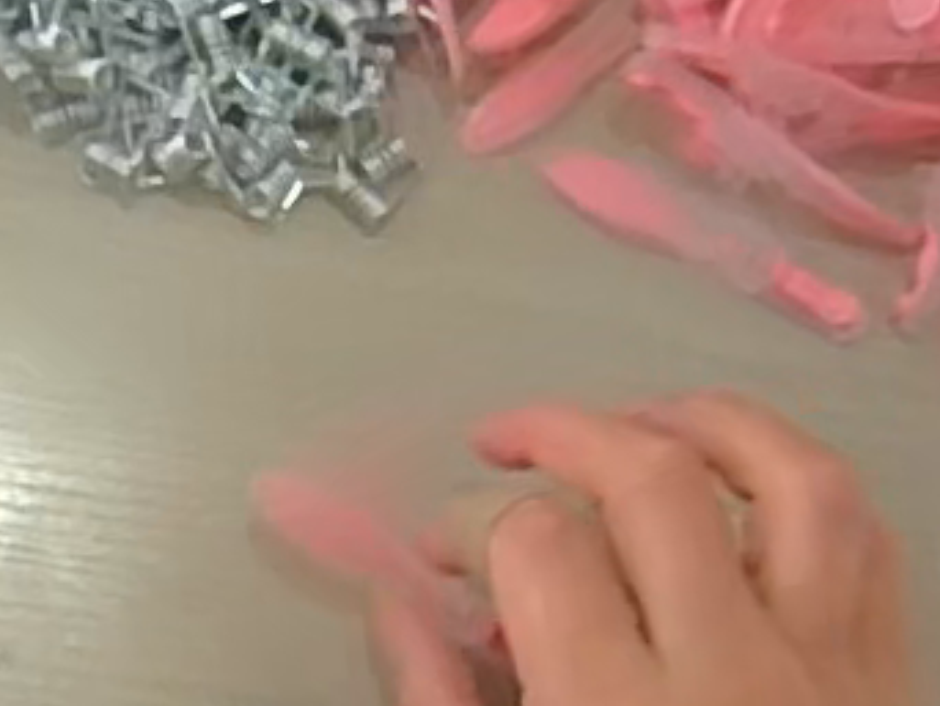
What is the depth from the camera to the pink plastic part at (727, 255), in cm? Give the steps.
Opposite edges: (543, 165), (869, 317)
Actual size across the line of sight ≈ 8.3 cm
Size in pixels = √((869 - 543)² + (317 - 165)²) = 360 px
Focal length ≈ 1600 px
Depth = focal length · actual size / size in pixels = 1600 · 8.3 / 360 = 36.9 cm
